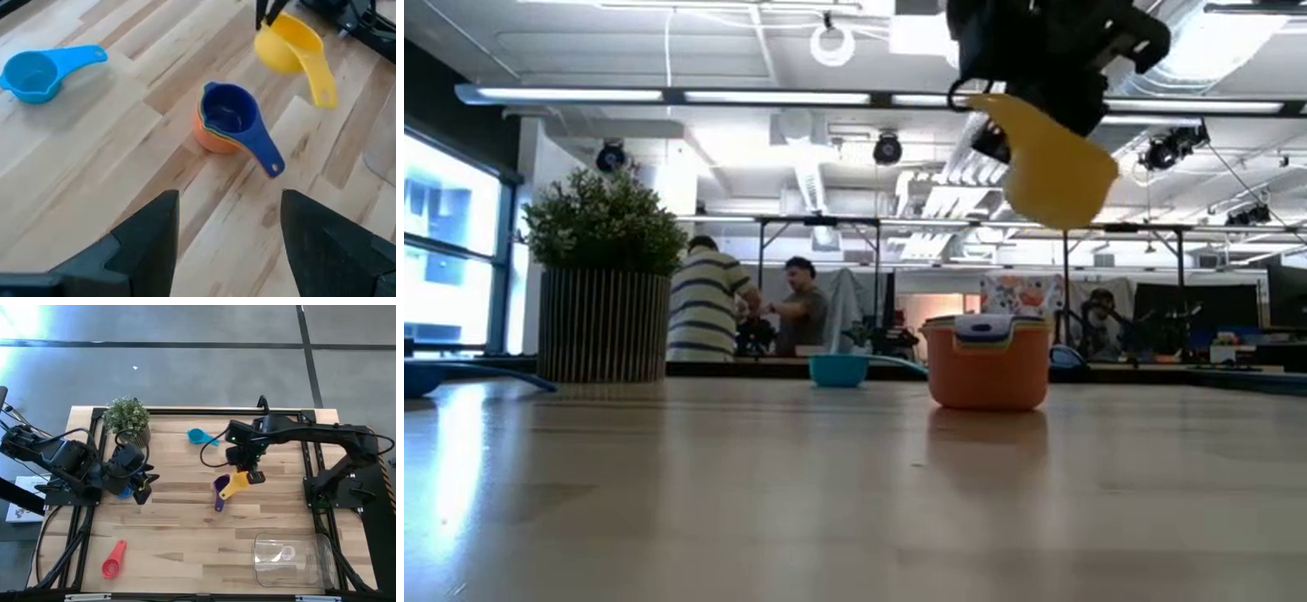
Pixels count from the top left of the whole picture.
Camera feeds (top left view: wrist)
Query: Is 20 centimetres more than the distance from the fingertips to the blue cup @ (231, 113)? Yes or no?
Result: no
